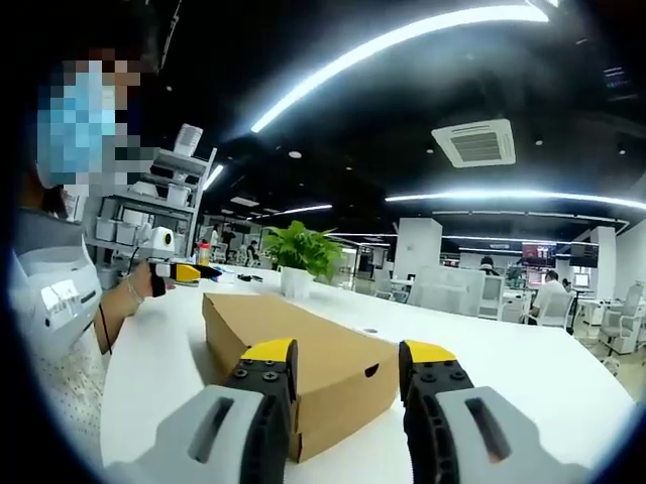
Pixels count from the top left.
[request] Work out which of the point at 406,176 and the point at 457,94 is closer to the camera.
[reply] point at 457,94
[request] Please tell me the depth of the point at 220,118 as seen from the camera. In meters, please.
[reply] 2.39
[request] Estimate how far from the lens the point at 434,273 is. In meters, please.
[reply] 1.21
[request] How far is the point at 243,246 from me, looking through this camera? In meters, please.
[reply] 5.25
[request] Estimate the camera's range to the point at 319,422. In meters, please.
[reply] 0.12
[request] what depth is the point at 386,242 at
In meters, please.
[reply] 5.59
